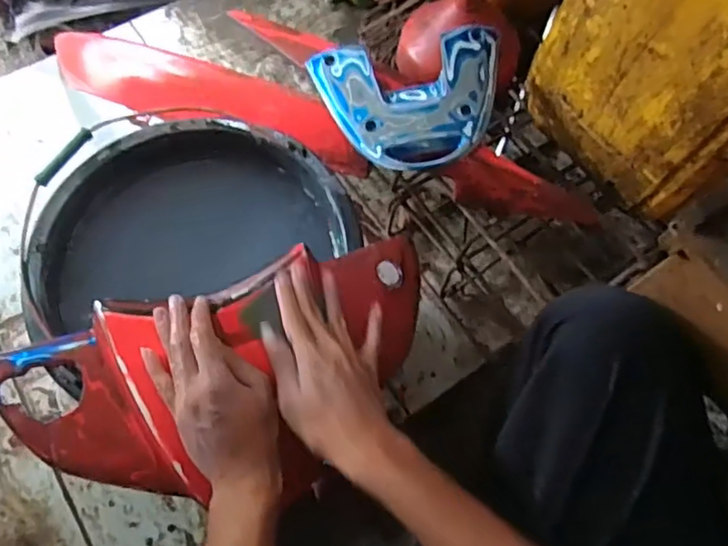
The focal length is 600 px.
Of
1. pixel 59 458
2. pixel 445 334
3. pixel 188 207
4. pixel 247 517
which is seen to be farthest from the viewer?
pixel 445 334

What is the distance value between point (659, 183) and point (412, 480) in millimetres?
381

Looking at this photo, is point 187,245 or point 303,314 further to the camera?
point 187,245

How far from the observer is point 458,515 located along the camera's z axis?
0.409 meters

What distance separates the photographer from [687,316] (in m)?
0.466

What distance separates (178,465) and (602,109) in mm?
505

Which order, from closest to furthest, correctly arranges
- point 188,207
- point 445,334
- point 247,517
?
point 247,517, point 188,207, point 445,334

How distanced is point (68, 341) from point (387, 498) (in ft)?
1.018

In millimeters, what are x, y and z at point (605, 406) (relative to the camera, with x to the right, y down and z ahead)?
(166, 92, 433)

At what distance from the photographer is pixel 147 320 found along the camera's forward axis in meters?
0.498

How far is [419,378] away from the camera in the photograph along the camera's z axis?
2.626 feet

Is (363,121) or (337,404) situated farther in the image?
(363,121)

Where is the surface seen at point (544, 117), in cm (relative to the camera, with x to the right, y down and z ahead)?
(19.8, -17.2, 66.6)

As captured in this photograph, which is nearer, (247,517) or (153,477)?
(247,517)

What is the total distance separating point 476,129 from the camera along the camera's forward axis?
60.4 centimetres

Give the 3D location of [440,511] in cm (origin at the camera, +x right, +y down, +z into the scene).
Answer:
(5.0, 15.9, 41.3)

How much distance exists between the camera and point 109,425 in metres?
0.499

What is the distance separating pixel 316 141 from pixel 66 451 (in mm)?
391

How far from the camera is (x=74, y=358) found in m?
0.508

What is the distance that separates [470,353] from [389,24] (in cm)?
49.0

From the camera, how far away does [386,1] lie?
0.883 metres

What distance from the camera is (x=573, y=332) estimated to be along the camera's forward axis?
0.443 meters

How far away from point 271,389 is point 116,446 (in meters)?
0.145
